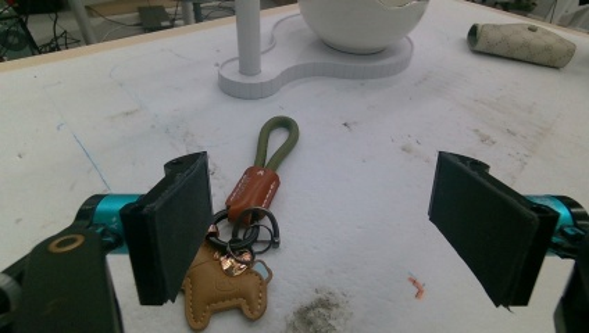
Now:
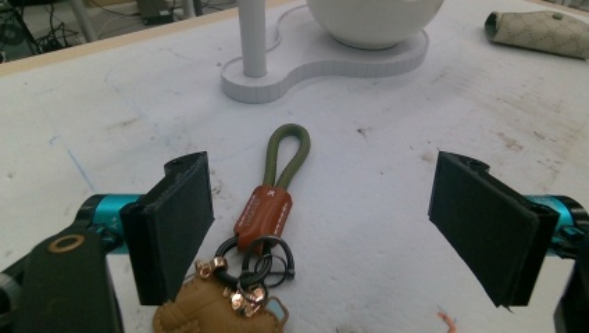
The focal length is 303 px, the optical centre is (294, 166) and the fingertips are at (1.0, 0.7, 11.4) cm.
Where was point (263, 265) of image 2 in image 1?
[251, 233]
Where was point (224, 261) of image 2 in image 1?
[215, 228]
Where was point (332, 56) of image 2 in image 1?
[323, 58]
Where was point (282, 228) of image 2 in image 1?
[269, 203]
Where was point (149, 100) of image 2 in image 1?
[150, 94]
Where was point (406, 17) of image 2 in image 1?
[391, 24]
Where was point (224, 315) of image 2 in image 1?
[214, 273]
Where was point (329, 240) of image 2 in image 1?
[313, 216]
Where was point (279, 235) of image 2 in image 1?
[267, 207]
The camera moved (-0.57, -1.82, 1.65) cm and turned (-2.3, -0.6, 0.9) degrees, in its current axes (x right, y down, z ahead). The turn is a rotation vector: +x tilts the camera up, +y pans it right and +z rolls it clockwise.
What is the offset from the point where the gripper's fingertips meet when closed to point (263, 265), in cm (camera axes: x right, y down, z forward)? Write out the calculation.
Same point in image 1: (251, 233)
Lens distortion: small
Without the rotation = (251, 233) rotated by (2.3, 0.6, -0.9) degrees = (256, 221)
Disparity in y = 221 − 265 = -44 px
Pixels from centre = 221 − 166 = 55 px
Depth = (focal length × move down − pixels from centre × move ahead) ÷ disparity = (303 × (-1.82) − 55 × 1.65) ÷ (-44) = (-551.46 − 90.75) ÷ (-44) = -642.21 ÷ (-44) = 14.6 cm
Right of the camera = (x − centre x) × depth ÷ focal length = (263 − 294) × 14.6 ÷ 303 = -1.5 cm
Down from the camera = (y − centre y) × depth ÷ focal length = (265 − 166) × 14.6 ÷ 303 = 4.8 cm
From the fingertips = (right, down, depth) − fingertips = (-1.5, 4.8, 14.6) − (1.0, 0.7, 11.4) = (-2.5, 4.1, 3.2) cm
Is that point where the fingertips would close? no
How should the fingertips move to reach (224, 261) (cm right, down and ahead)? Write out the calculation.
Same point in image 1: (215, 228)
Lens distortion: small
Without the rotation = (215, 228) rotated by (2.3, 0.6, -0.9) degrees = (220, 216)
Disparity in y = 216 − 261 = -45 px
Pixels from centre = 216 − 166 = 50 px
Depth = (focal length × move down − pixels from centre × move ahead) ÷ disparity = (303 × (-1.82) − 50 × 1.65) ÷ (-45) = (-551.46 − 82.5) ÷ (-45) = -633.96 ÷ (-45) = 14.1 cm
Right of the camera = (x − centre x) × depth ÷ focal length = (224 − 294) × 14.1 ÷ 303 = -3.3 cm
Down from the camera = (y − centre y) × depth ÷ focal length = (261 − 166) × 14.1 ÷ 303 = 4.4 cm
From the fingertips = (right, down, depth) − fingertips = (-3.3, 4.4, 14.1) − (1.0, 0.7, 11.4) = (-4.3, 3.7, 2.7) cm
Is that point where the fingertips would close? no
